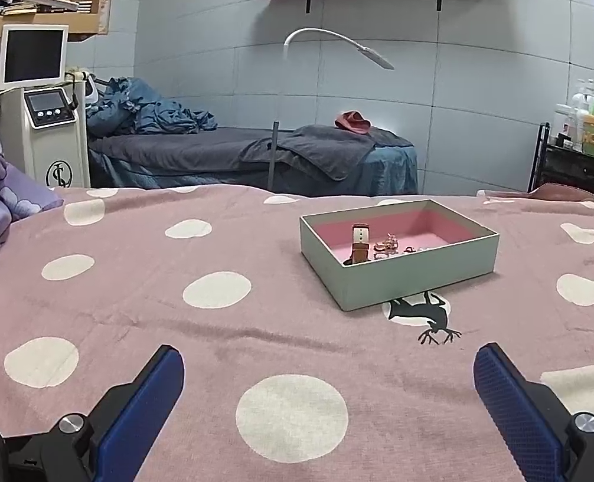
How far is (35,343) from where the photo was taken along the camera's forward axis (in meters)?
0.24

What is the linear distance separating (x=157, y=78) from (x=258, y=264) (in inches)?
100.18

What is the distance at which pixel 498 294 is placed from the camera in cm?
34.1

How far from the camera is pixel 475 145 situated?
1402mm

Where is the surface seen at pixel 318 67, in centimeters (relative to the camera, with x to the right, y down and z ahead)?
(9.7, -88.5, 170.1)

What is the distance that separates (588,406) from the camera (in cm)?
16.9

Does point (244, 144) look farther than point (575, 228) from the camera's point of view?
Yes

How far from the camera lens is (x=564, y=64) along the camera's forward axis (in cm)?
105.9

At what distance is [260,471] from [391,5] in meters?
1.79

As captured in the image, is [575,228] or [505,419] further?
[575,228]

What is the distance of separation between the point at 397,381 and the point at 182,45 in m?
2.58

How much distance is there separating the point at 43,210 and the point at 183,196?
0.875 ft

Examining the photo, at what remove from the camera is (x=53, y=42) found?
117.6 centimetres

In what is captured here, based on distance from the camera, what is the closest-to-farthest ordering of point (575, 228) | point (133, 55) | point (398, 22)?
point (575, 228), point (398, 22), point (133, 55)

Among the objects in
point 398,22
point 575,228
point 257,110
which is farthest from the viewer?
point 257,110

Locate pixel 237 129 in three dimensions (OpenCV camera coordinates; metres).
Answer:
(-0.343, -0.631, 1.979)

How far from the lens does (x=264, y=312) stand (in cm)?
32.6

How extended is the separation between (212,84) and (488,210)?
2022mm

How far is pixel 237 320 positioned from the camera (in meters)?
0.31

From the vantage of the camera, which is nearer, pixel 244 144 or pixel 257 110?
pixel 244 144

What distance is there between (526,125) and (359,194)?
2.774 ft

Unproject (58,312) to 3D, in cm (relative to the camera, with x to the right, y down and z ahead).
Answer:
(-23.4, 6.9, 29.4)

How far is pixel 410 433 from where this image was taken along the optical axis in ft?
0.62
